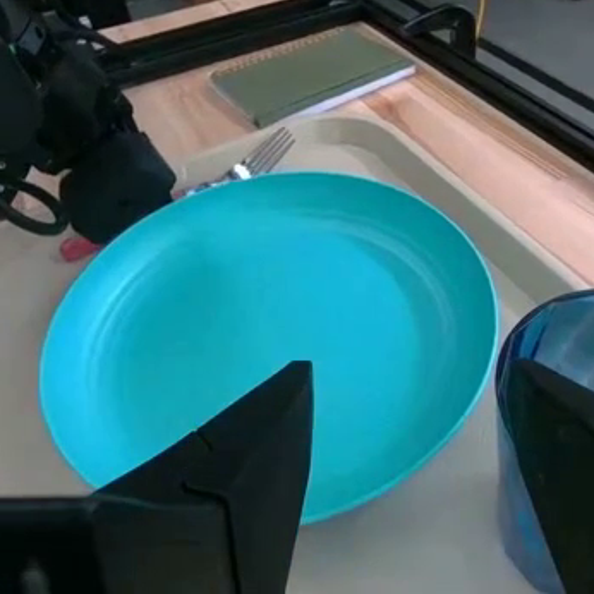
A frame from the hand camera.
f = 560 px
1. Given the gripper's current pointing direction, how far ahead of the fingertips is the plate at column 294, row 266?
About 261mm, forward only.
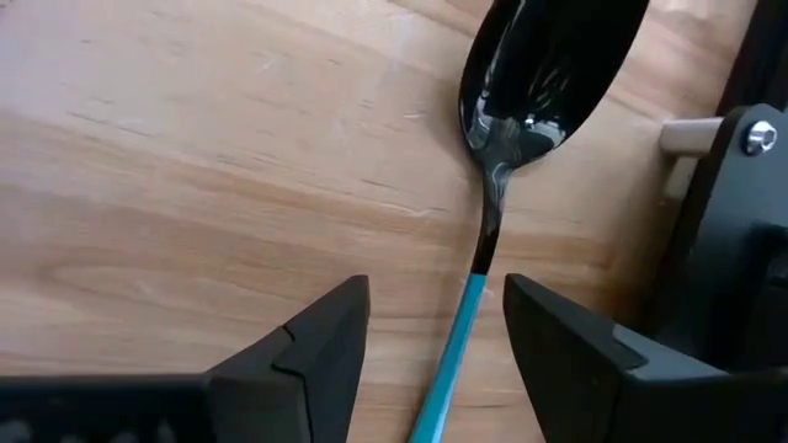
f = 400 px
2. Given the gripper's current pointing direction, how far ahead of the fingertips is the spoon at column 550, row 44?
About 20mm, forward only.
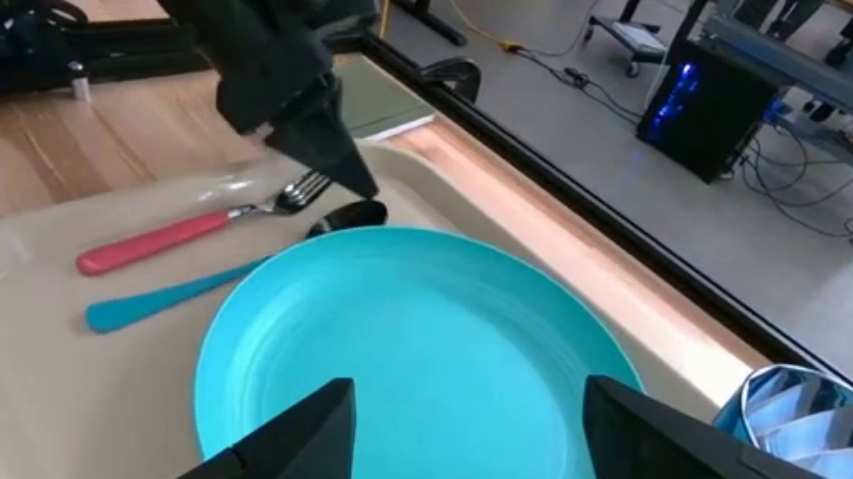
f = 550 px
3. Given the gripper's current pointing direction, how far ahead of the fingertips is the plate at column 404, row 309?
About 244mm, forward only.
